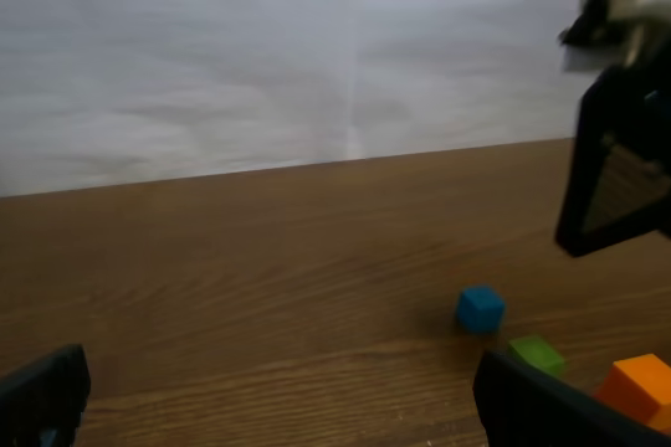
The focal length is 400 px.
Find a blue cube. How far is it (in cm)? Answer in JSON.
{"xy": [480, 306], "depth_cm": 32.7}
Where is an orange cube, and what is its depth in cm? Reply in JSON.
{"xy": [640, 390], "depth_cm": 21.7}
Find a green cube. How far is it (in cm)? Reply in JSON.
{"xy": [529, 348], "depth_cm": 29.1}
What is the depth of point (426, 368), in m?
0.306
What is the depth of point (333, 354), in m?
0.320
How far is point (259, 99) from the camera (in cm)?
60.0
